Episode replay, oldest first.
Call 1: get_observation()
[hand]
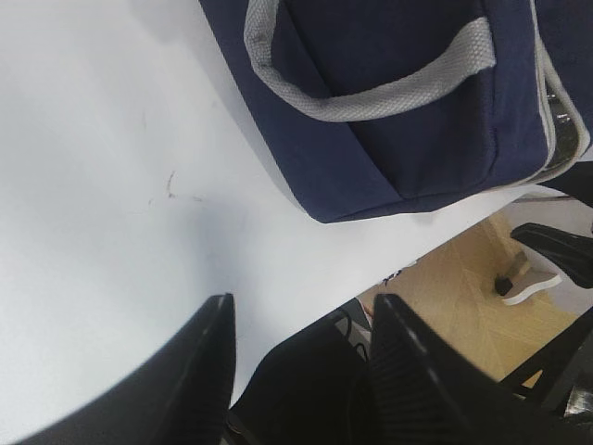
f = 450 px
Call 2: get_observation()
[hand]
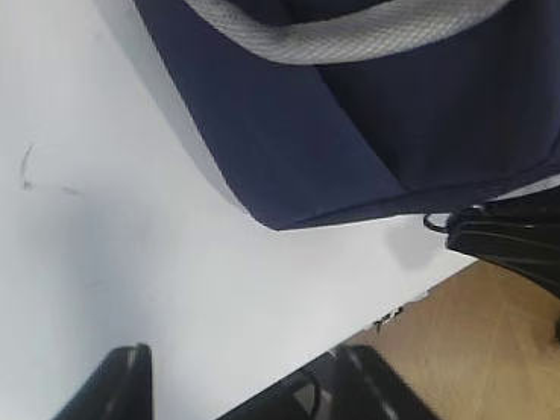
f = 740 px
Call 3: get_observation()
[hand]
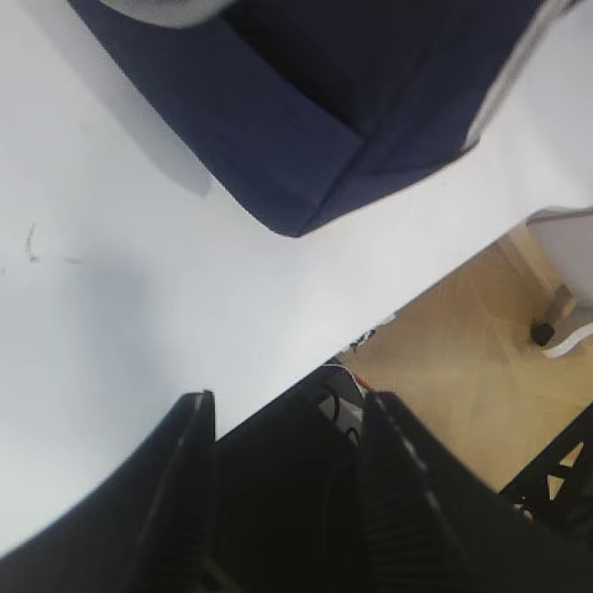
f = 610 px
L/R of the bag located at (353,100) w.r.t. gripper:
right
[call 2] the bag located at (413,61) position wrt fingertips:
right 0.057 m, up 0.028 m and forward 0.146 m
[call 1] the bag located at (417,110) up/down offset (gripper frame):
up 0.034 m
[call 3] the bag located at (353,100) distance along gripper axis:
0.122 m
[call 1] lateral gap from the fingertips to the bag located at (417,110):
right 0.060 m
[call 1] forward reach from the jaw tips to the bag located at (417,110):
0.138 m
